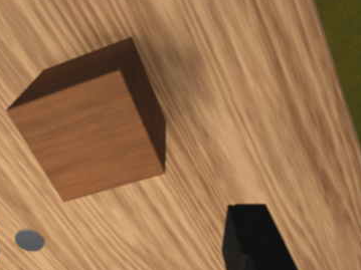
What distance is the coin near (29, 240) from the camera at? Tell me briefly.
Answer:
Looks like 27.5 cm.
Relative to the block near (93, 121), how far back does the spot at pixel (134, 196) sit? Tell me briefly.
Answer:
Just about 9.6 cm.
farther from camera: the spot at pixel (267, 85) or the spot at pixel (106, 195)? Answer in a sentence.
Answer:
The spot at pixel (106, 195) is further.
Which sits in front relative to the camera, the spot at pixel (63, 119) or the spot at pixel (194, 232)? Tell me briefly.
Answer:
The spot at pixel (63, 119), it seems.
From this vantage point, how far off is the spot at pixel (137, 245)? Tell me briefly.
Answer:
Roughly 28.2 cm from the viewpoint.
